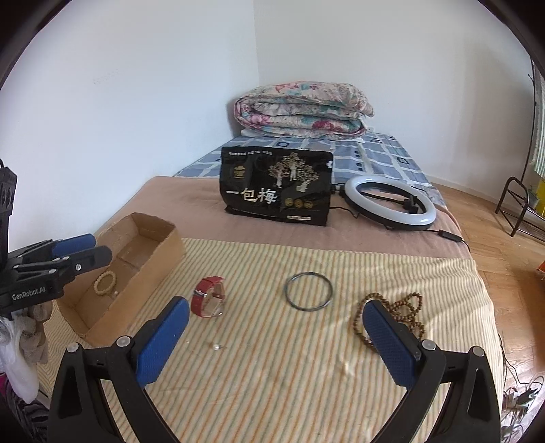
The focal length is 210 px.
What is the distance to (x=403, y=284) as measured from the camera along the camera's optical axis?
0.280 meters

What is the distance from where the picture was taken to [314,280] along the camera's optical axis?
0.313 m

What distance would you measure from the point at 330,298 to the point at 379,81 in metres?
1.516

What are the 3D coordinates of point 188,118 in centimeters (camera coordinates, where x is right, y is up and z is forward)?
(-37.4, 51.8, 75.4)

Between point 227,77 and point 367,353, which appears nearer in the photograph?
point 367,353

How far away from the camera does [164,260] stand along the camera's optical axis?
1.033 feet

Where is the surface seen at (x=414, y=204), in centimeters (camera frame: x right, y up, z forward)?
(36.3, 8.3, 45.2)

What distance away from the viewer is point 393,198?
1.616 ft

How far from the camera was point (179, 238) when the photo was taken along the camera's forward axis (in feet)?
1.146

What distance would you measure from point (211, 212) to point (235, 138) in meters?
0.819

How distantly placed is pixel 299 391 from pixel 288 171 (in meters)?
0.361

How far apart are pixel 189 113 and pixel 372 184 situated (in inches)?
31.01

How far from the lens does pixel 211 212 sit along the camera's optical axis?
48.3 centimetres

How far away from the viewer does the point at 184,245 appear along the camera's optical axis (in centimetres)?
36.9

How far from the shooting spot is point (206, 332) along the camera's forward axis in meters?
0.254

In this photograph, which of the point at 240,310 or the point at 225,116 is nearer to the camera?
the point at 240,310

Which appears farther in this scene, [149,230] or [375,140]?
[375,140]

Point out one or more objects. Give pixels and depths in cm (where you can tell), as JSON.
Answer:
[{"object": "cream bead bracelet", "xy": [104, 281]}, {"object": "dark bangle", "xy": [308, 291]}, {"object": "small pearl earring", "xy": [217, 347], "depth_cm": 23.4}, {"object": "black snack bag", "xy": [276, 185], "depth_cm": 41.0}, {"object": "cardboard box", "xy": [149, 272], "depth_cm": 28.6}, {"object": "red watch", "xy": [208, 300]}]
